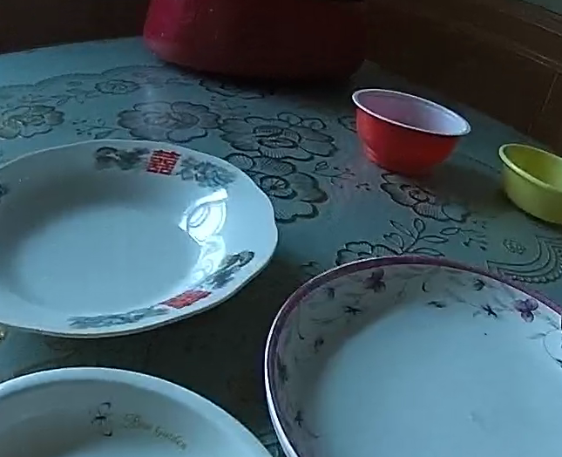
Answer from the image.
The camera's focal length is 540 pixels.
1. how far away is the surface at 332,215 from the camera in this shot
Use centimeters.
roughly 40.8cm
2. Of the two, the surface at 72,24 and the surface at 67,226, which is closest to the camera?
the surface at 67,226
3. Give me the depth of the surface at 279,301. Use centimeters.
roughly 31.0cm
4. Going by depth from the camera, is the surface at 195,254 the nearer one relative to the surface at 206,168? Return a boolean.
true
5. How far away does the surface at 222,185 sit from the point where this was shot? Use centimeters.
roughly 35.0cm
6. From the surface at 279,301, how far is the surface at 332,215? Use centimeters.
roughly 11.9cm
7. Distance between the surface at 222,185 and the surface at 195,254 please
Use centimeters.
roughly 5.9cm
